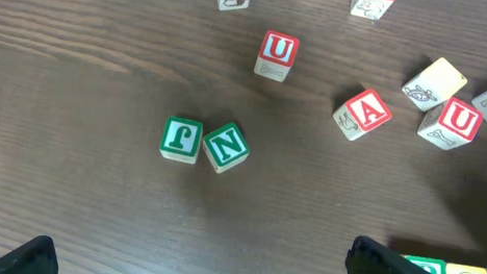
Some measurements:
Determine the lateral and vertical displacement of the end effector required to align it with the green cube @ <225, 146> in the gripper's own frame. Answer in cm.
Right 2.2 cm; down 5.5 cm
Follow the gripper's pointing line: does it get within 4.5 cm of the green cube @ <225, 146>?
No
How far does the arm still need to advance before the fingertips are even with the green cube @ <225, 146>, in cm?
17.1 cm
